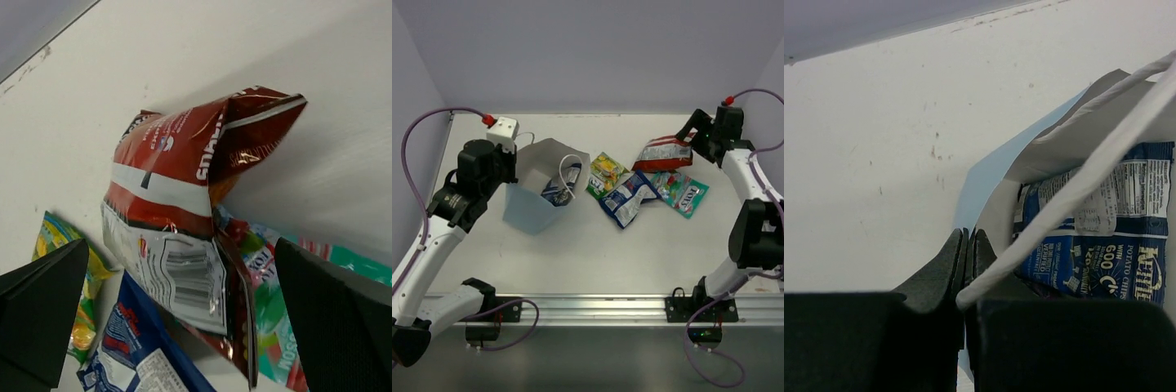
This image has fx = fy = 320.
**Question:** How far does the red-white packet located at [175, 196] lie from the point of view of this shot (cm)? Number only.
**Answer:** 15.5

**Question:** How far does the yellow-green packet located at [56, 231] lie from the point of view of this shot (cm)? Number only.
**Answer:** 37.2

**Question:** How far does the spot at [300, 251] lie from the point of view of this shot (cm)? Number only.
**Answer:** 12.4

